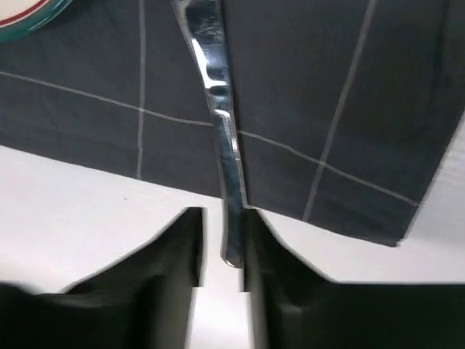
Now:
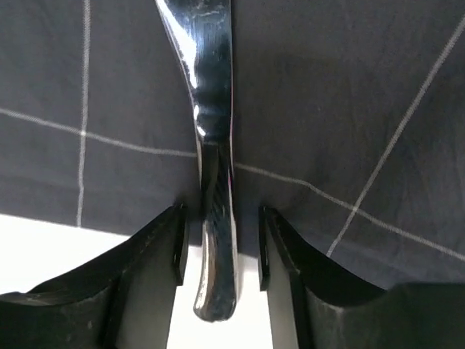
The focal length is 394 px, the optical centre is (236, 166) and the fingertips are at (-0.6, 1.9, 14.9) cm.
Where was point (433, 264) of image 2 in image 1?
[379, 203]
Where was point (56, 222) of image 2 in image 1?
[124, 175]
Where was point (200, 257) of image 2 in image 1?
[221, 206]
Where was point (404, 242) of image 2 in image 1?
[357, 186]
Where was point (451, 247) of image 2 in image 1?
[390, 188]
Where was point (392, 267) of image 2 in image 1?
[351, 208]
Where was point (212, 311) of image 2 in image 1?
[229, 259]
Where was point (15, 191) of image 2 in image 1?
[100, 151]
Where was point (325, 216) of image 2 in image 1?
[302, 170]
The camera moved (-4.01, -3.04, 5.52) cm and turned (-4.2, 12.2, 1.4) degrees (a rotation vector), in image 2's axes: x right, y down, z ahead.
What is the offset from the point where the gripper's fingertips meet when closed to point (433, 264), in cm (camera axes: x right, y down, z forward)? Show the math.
In image 1: (379, 203)
Lens distortion: small
With the camera's turn undone = (379, 203) rotated by (4.2, -12.2, -1.4) degrees = (290, 170)
Parallax in x = 290 − 433 = -143 px
Pixels from centre = 290 − 236 = 54 px
Depth = (focal length × move right − pixels from centre × move ahead) / parallax = (394 × (-4.01) − 54 × 5.52) / (-143) = (-1579.94 − 298.08) / (-143) = -1878.02 / (-143) = 13.1 cm
Right of the camera = (x − centre x) × depth / focal length = (433 − 236) × 13.1 / 394 = 6.5 cm
Down from the camera = (y − centre y) × depth / focal length = (264 − 166) × 13.1 / 394 = 3.3 cm
From the fingertips = (right, down, depth) − fingertips = (6.5, 3.3, 13.1) − (-0.6, 1.9, 14.9) = (7.1, 1.4, -1.8) cm
Between the fingers? no
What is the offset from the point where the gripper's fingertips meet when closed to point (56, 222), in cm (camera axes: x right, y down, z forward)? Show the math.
In image 1: (124, 175)
Lens distortion: small
With the camera's turn undone = (124, 175) rotated by (4.2, -12.2, -1.4) degrees = (26, 150)
Parallax in y = 150 − 222 = -72 px
Pixels from centre = 150 − 166 = -16 px
Depth = (focal length × move down − pixels from centre × move ahead) / parallax = (394 × (-3.04) − (-16) × 5.52) / (-72) = (-1197.76 − (-88.32)) / (-72) = -1109.44 / (-72) = 15.4 cm
Right of the camera = (x − centre x) × depth / focal length = (56 − 236) × 15.4 / 394 = -7.0 cm
Down from the camera = (y − centre y) × depth / focal length = (222 − 166) × 15.4 / 394 = 2.2 cm
From the fingertips = (right, down, depth) − fingertips = (-7.0, 2.2, 15.4) − (-0.6, 1.9, 14.9) = (-6.4, 0.3, 0.5) cm
Between the fingers? no
